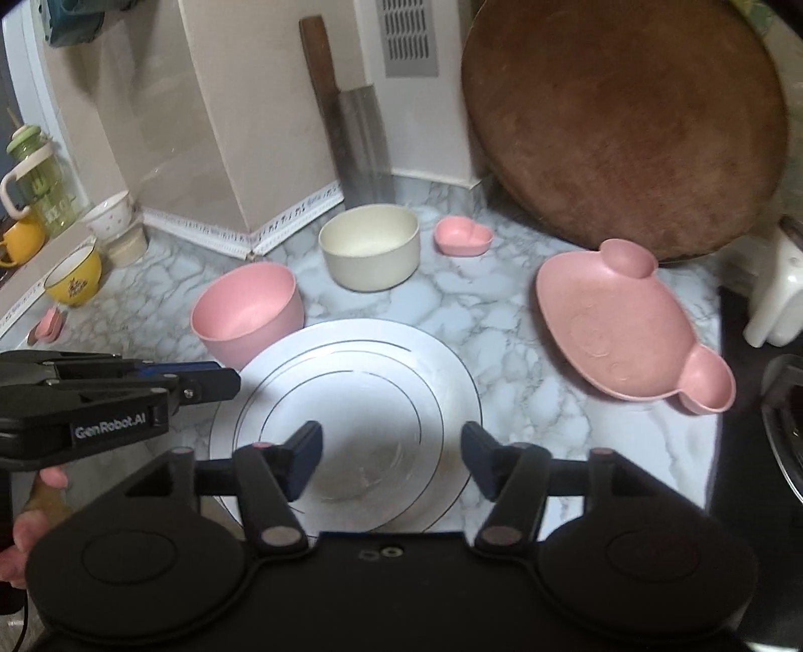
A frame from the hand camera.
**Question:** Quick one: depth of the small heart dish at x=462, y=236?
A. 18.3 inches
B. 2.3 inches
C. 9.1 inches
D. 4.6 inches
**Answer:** A. 18.3 inches

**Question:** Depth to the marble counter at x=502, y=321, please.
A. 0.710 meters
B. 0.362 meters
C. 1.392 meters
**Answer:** B. 0.362 meters

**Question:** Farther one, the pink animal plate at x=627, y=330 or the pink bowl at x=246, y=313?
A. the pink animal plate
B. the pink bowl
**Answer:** B. the pink bowl

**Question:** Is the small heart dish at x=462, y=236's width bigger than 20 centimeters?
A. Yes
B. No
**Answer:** B. No

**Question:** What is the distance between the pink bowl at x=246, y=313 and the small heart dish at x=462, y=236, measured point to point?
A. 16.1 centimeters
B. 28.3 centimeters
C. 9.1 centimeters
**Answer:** B. 28.3 centimeters

